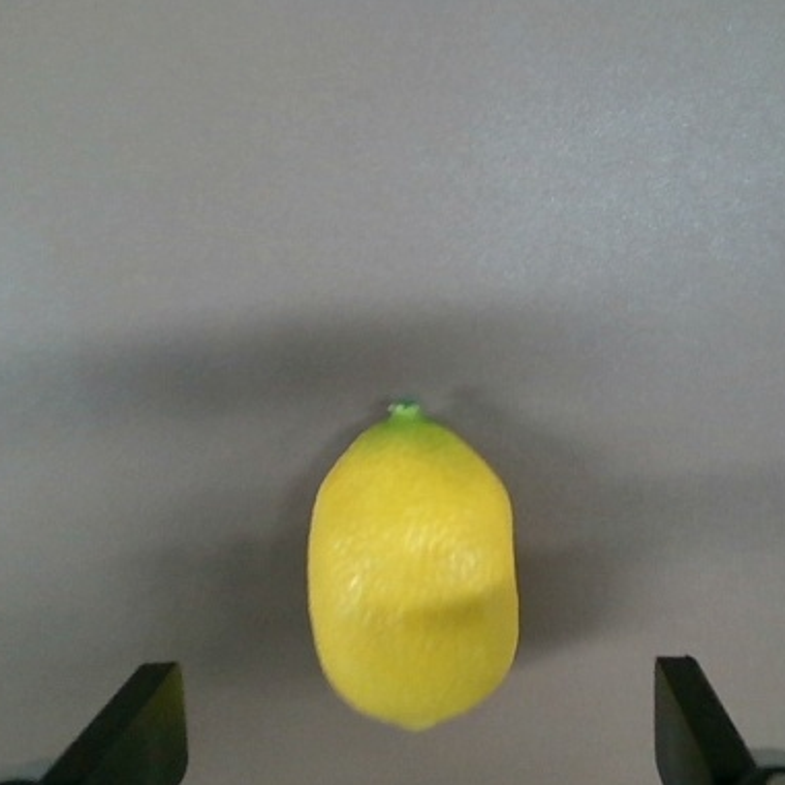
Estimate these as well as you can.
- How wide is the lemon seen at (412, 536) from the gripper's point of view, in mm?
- 55 millimetres
